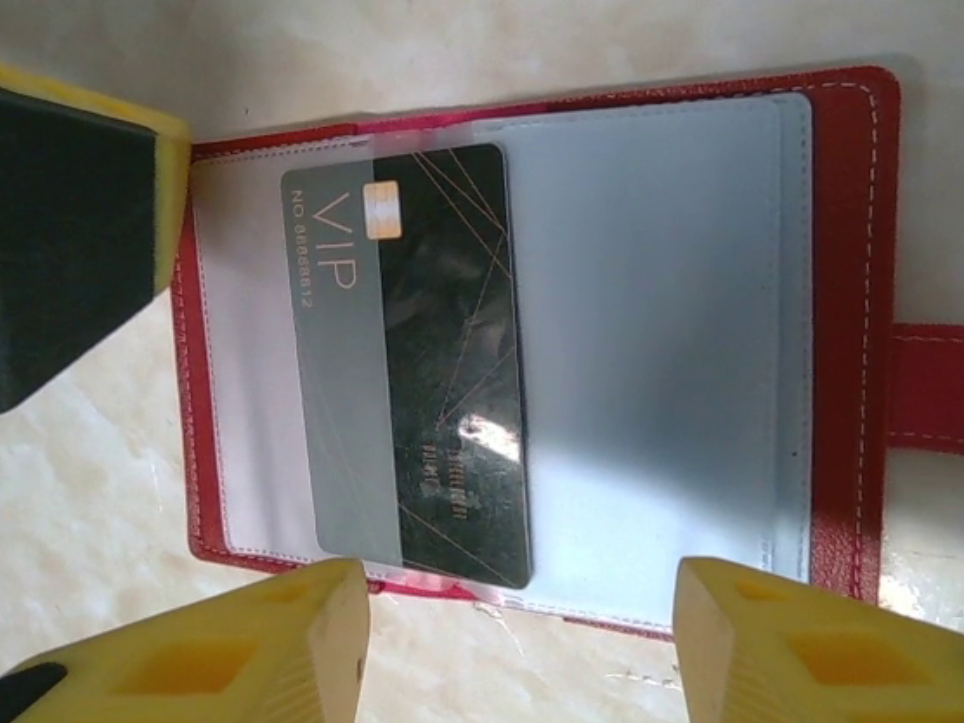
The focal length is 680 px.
Query: Cutting a strip off one side of this photo to lose the black card at pixel (399,240) but keep the wallet, which side should I cut, left or right?
a. right
b. left
Result: b. left
Query: If the photo were rotated 90 degrees clockwise, which would be further right: the black card at pixel (399,240) or the wallet?
a. the black card
b. the wallet
Result: a. the black card
Query: For someone facing the camera, would it be right to tell them the wallet is on their left compared to the black card at pixel (399,240)?
a. yes
b. no
Result: a. yes
Query: On which side should I place a label so it stays clear of the red card holder at pixel (885,377), right or left?
a. left
b. right
Result: a. left
